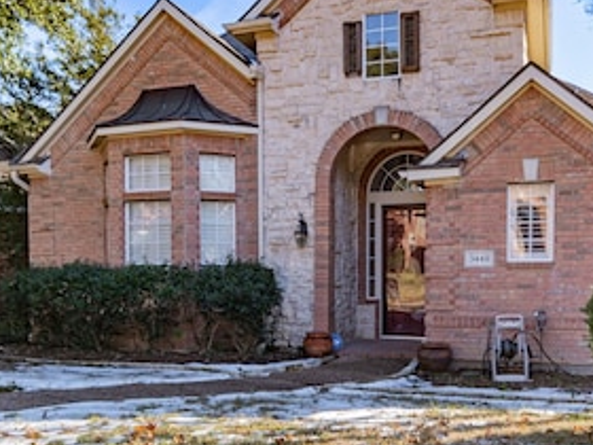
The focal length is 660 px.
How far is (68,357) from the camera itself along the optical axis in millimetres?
12601

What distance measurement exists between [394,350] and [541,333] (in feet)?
9.87

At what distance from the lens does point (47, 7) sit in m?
19.3

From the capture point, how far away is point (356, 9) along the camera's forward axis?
13.7 metres

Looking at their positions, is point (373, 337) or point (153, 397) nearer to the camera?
point (153, 397)

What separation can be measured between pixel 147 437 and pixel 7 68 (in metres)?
15.9

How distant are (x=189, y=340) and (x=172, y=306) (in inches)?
33.4

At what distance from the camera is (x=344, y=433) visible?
5987mm

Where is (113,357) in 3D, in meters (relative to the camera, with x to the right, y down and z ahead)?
(-3.46, 2.58, 12.56)

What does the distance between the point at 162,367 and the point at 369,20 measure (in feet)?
25.7

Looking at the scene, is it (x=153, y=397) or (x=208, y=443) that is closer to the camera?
(x=208, y=443)

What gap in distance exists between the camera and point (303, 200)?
1359 centimetres

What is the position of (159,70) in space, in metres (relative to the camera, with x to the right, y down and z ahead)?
(-2.93, -3.21, 15.07)

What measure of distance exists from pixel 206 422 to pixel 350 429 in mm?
1503

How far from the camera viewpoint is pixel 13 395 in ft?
28.6

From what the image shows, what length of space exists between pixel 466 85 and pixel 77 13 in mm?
12542

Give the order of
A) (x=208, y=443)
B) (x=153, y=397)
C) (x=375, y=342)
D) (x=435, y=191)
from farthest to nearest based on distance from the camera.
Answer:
1. (x=375, y=342)
2. (x=435, y=191)
3. (x=153, y=397)
4. (x=208, y=443)

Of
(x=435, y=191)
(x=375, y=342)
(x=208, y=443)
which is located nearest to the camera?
(x=208, y=443)

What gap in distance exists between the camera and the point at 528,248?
1088 centimetres

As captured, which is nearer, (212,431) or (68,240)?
(212,431)

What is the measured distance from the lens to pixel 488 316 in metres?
10.9

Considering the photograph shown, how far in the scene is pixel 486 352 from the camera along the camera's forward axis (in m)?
10.8

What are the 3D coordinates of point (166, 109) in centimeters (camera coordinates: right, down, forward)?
(-266, -228, 1426)
